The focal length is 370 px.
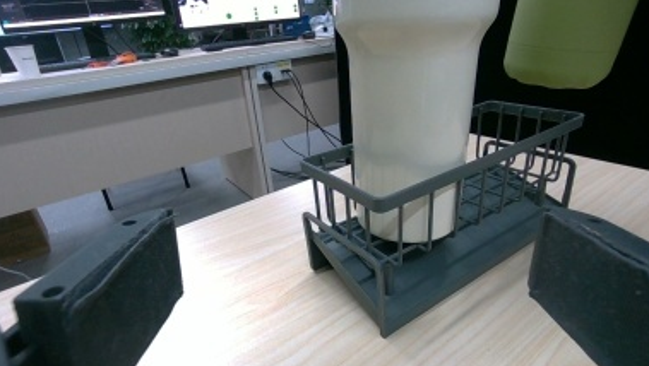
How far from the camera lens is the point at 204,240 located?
0.387 metres

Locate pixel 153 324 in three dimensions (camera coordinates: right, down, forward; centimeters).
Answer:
(-3.8, 3.2, 8.2)

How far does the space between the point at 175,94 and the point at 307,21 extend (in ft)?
3.066

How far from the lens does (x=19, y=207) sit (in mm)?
1276

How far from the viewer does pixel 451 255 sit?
11.60 inches

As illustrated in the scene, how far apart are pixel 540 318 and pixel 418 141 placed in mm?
152

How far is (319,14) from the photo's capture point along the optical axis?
6.872ft

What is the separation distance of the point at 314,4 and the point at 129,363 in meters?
2.312

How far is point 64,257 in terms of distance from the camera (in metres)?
1.601

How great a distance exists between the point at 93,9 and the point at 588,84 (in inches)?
72.41

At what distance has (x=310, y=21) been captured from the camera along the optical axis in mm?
2042

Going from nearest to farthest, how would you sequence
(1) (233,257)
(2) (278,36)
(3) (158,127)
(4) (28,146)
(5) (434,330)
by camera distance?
(5) (434,330), (1) (233,257), (4) (28,146), (3) (158,127), (2) (278,36)

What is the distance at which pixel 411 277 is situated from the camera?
0.275 meters

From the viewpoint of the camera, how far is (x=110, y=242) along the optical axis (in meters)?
0.075

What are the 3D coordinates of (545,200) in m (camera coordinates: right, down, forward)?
(0.215, 0.018, 0.359)

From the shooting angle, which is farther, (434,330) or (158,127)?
(158,127)

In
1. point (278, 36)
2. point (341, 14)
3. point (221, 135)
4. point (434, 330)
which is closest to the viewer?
point (341, 14)

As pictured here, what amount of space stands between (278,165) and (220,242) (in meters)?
2.004

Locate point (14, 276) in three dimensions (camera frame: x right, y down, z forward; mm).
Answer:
(-1285, 387, 1522)

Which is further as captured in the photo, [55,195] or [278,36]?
[278,36]

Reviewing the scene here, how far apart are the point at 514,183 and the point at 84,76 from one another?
1368 mm

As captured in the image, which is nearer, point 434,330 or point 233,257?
point 434,330

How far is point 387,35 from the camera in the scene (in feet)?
0.673
